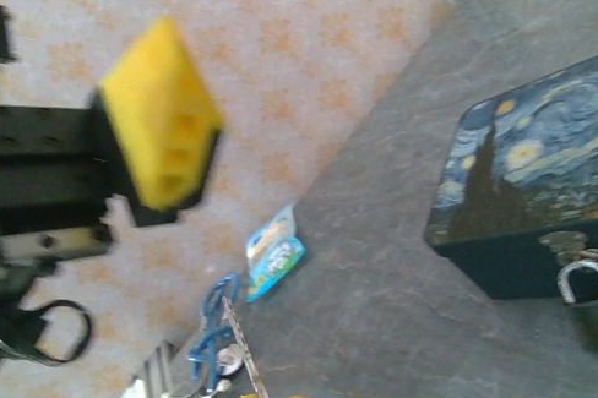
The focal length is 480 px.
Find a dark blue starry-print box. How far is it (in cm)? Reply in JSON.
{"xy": [565, 152], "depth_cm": 26.5}
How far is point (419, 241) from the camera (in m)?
0.435
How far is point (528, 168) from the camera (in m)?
0.279
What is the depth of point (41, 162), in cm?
18.4
